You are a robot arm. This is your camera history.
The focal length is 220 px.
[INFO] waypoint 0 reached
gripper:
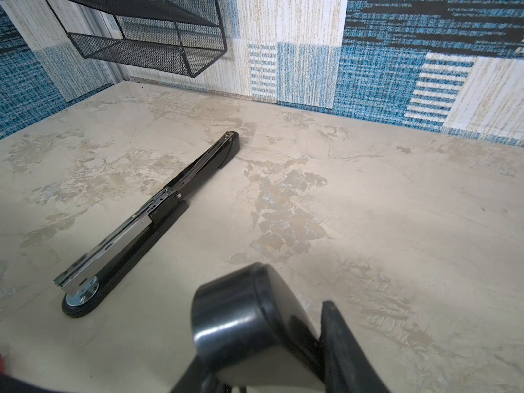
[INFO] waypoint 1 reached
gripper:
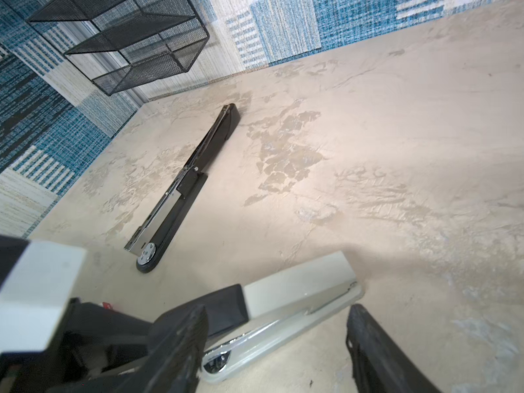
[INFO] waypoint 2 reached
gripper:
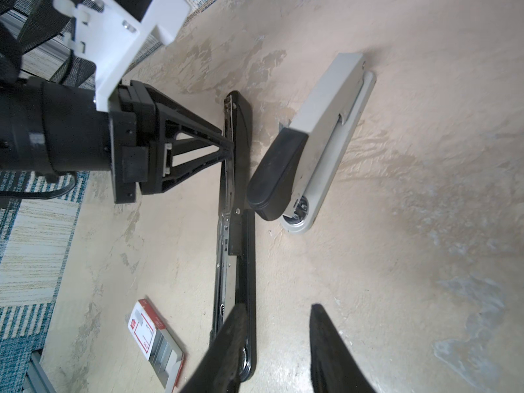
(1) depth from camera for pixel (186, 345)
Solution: Approximately 10.6 inches.
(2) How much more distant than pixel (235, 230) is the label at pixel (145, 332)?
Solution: Approximately 2.9 inches.
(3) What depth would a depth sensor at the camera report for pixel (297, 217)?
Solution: Approximately 7.9 inches.
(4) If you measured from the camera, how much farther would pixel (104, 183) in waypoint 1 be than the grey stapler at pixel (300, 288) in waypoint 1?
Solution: Approximately 14.6 inches.
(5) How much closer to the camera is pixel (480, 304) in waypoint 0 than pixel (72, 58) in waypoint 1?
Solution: 17.8 inches.
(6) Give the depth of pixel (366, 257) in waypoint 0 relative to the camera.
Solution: Approximately 9.3 inches.
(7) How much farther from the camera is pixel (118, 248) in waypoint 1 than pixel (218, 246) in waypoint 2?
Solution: 5.0 inches.
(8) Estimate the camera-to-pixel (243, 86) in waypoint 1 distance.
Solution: Approximately 19.5 inches.
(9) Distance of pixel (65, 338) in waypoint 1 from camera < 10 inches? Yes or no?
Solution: Yes.
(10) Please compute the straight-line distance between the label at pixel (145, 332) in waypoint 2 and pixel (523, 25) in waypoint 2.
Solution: Approximately 18.2 inches.
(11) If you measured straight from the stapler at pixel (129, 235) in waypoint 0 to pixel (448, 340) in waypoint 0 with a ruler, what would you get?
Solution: Approximately 12.7 inches.
